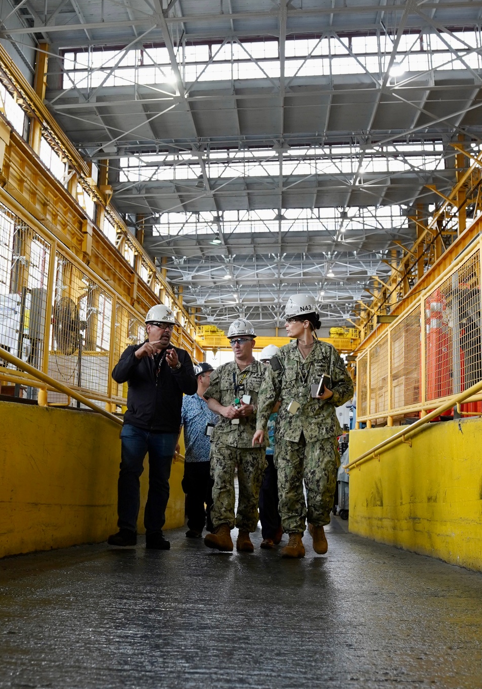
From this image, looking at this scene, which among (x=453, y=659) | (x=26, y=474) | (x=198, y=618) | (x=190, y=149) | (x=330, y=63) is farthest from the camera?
(x=190, y=149)

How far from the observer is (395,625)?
101 inches

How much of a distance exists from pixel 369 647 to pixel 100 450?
11.7 feet

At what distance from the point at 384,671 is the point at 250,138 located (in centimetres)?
1753

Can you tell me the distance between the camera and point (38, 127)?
14554 mm

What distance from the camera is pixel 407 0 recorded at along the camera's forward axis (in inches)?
434

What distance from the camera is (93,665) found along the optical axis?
189 centimetres

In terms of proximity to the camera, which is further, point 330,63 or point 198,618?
point 330,63

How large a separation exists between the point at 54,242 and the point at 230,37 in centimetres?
1045

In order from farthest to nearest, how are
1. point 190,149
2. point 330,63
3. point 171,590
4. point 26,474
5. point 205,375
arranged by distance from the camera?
point 190,149 → point 330,63 → point 205,375 → point 26,474 → point 171,590

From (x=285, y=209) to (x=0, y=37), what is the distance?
12.3 metres

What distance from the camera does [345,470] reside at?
11.9 metres

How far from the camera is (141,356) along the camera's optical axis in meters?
5.04

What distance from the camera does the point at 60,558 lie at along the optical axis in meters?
4.09

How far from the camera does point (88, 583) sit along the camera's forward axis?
3170 mm

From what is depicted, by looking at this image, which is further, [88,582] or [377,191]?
[377,191]

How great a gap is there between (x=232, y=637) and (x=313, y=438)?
2.77 meters

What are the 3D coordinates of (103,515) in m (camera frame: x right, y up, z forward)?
(-1.19, -1.47, 5.41)

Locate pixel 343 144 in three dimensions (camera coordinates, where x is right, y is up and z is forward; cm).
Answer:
(300, 584, 1828)

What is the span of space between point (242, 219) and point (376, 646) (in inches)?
846

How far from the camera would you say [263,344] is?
3190 centimetres

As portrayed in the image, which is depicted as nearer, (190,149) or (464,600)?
(464,600)

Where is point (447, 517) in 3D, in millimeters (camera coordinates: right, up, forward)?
(1537, -1289, 4678)
